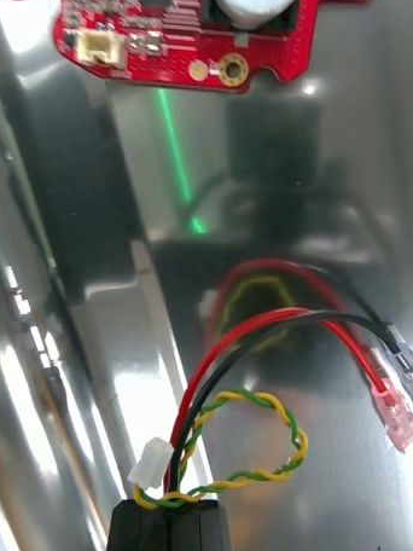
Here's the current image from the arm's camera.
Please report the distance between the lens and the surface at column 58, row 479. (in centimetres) About 13 cm.
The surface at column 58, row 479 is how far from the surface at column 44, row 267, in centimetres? About 6 cm.
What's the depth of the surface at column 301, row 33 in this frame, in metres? About 0.09 m.
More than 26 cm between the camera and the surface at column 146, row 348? No.
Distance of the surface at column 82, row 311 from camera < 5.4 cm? No.
